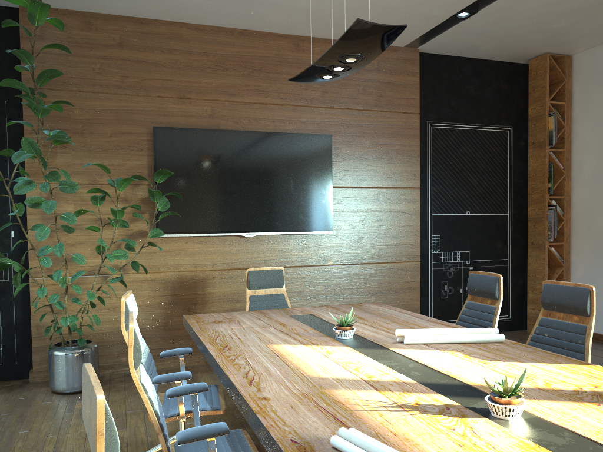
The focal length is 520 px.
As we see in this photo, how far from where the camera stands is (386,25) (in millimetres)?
2790

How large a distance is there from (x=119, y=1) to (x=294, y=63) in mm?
1959

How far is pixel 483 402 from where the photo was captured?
6.96 ft

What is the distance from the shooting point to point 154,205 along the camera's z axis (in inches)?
219

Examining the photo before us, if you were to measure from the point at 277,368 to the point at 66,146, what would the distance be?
3812mm

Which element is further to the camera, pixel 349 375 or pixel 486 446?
pixel 349 375

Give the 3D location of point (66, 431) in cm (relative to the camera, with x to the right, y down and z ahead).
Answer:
(-177, 136, 393)

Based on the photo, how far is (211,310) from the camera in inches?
229

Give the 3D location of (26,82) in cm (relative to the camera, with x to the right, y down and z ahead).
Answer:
(-270, -164, 511)

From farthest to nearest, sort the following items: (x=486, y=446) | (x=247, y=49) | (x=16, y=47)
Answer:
1. (x=247, y=49)
2. (x=16, y=47)
3. (x=486, y=446)

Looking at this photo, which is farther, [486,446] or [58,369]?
[58,369]

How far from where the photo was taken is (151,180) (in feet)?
18.2

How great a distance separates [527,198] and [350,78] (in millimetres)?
3092

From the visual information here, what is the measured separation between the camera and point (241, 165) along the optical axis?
5781 millimetres

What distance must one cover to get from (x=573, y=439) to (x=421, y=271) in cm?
510

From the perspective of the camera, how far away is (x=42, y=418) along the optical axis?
165 inches

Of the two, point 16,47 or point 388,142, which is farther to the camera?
point 388,142

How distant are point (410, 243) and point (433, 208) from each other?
62 cm

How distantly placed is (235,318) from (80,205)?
7.68ft

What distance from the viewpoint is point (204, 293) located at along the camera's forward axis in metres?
5.77

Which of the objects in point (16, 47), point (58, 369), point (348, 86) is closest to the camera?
point (58, 369)

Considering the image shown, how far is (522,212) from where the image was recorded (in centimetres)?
729

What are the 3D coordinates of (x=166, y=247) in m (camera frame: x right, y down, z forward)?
(-1.45, -0.03, 5.62)
